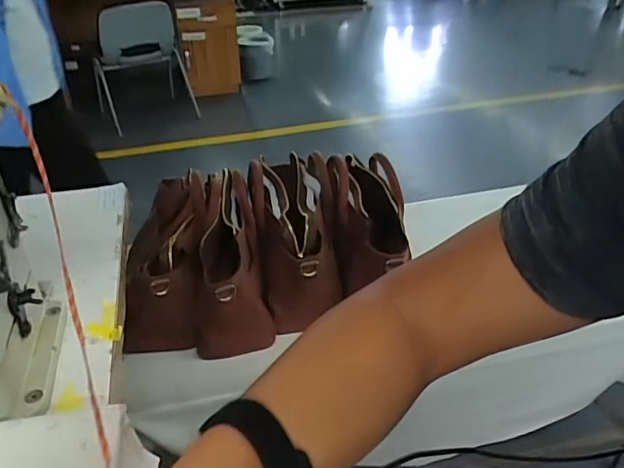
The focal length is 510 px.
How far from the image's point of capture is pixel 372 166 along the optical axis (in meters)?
0.85

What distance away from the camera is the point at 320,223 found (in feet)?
2.46

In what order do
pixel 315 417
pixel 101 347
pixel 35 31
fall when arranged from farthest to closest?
pixel 35 31, pixel 101 347, pixel 315 417

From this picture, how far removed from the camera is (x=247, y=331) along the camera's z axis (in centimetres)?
80.0

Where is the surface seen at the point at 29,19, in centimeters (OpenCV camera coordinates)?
(-58.7, -44.5, 103.8)

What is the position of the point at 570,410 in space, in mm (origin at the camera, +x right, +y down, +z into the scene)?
(492, 338, 992)

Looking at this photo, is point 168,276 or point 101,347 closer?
point 101,347

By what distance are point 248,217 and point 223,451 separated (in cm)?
51.5

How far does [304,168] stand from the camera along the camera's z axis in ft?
2.87

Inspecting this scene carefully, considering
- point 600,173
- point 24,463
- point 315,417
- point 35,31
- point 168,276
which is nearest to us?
point 600,173

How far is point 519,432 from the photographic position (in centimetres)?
98.6

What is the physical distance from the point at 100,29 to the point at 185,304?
227.7 centimetres

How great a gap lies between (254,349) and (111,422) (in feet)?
1.30

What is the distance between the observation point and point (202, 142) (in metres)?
2.85

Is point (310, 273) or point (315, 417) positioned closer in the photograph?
point (315, 417)

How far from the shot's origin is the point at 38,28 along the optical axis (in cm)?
105.8

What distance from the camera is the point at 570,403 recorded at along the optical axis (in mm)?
986

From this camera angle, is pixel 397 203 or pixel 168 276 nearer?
pixel 168 276

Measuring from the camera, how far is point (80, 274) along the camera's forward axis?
0.60 metres

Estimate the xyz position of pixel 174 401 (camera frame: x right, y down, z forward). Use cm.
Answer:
(-19.7, 24.0, 72.4)

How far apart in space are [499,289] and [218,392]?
1.771 ft

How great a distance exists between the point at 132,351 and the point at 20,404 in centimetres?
35.2

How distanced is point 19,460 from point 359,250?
0.49 m
